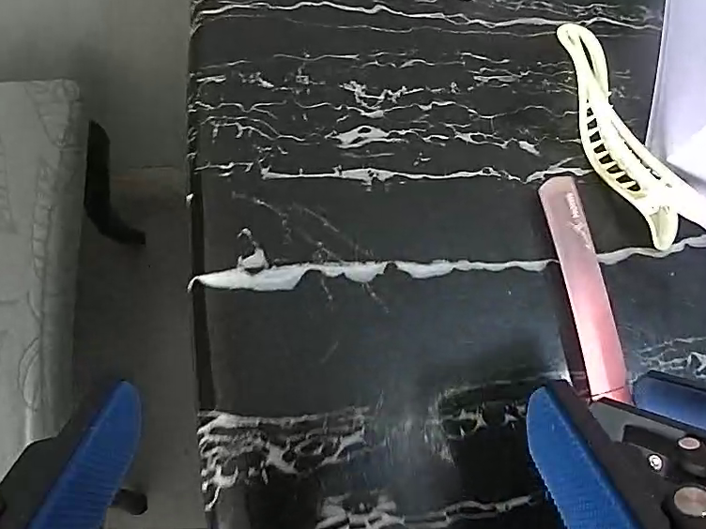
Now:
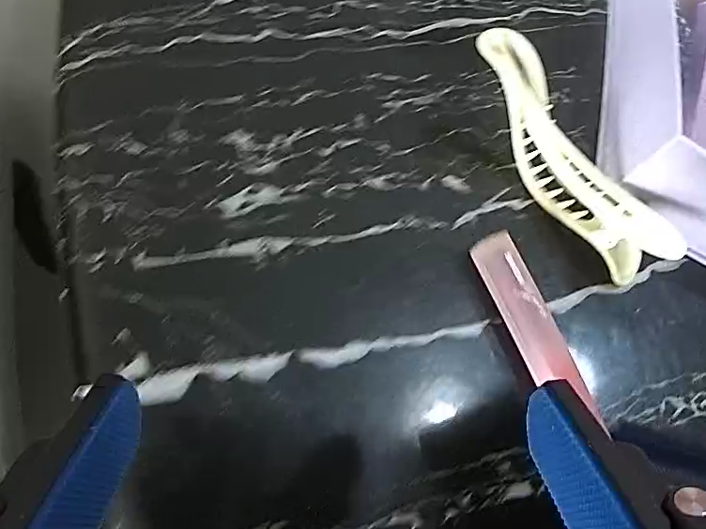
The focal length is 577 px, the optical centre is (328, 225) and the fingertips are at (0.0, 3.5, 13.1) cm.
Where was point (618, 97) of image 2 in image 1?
[665, 95]
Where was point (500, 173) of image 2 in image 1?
[565, 145]
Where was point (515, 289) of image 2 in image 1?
[574, 238]
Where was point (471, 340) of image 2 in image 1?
[536, 272]
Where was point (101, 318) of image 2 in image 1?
[230, 214]
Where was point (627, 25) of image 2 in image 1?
[678, 37]
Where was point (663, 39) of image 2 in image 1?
out of view
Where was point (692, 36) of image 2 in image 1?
out of view
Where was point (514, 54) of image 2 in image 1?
[584, 47]
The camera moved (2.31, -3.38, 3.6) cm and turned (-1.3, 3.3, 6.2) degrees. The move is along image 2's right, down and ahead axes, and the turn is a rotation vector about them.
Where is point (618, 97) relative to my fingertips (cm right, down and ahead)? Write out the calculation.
Match in image 1: (665, 95)
Lens distortion: too large to triangulate
Depth ≈ 23.2 cm
Right of the camera ≈ 13.1 cm
Down from the camera ≈ -5.8 cm
From the fingertips = (right, down, depth) − fingertips = (13.1, -5.8, 23.2) − (0.0, 3.5, 13.1) = (13.1, -9.3, 10.1) cm
Between the fingers? no
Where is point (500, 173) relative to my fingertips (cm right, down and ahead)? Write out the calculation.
Match in image 1: (565, 145)
Lens distortion: too large to triangulate
Depth ≈ 22.1 cm
Right of the camera ≈ 6.8 cm
Down from the camera ≈ -2.1 cm
From the fingertips = (right, down, depth) − fingertips = (6.8, -2.1, 22.1) − (0.0, 3.5, 13.1) = (6.8, -5.6, 9.0) cm
Between the fingers? no
